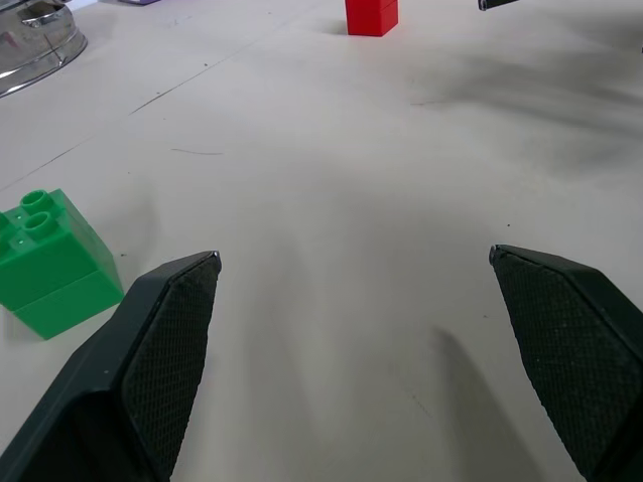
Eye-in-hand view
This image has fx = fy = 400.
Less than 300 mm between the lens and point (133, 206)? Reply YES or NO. YES
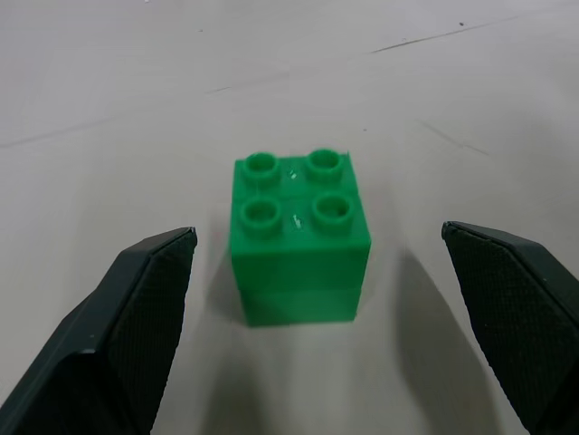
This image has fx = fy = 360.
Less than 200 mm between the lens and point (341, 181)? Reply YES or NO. YES
